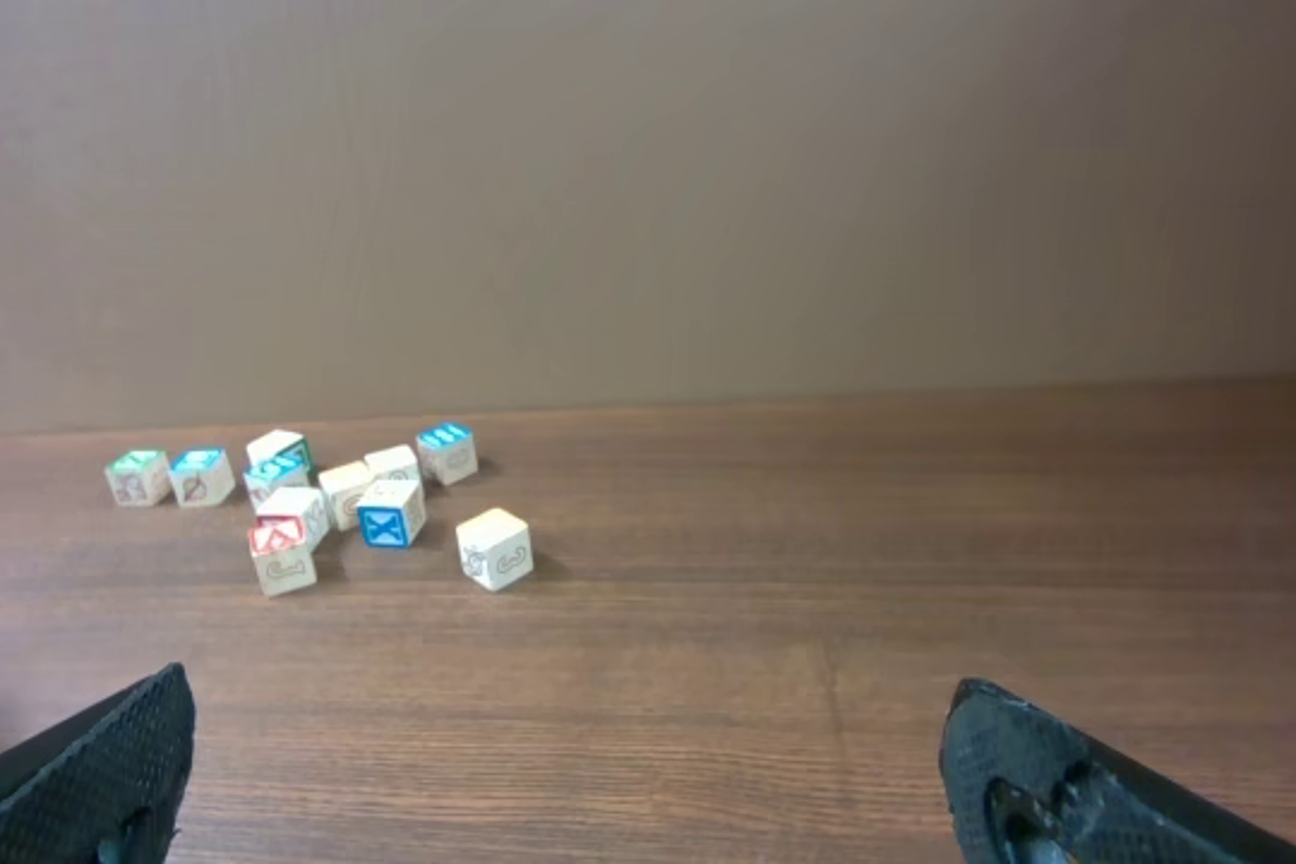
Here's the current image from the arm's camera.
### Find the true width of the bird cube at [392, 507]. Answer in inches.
approx. 1.6in

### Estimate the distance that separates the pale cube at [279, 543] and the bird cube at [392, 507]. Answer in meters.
approx. 0.066m

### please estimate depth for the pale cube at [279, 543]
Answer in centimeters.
approx. 43.7cm

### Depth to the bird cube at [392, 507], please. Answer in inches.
approx. 18.3in

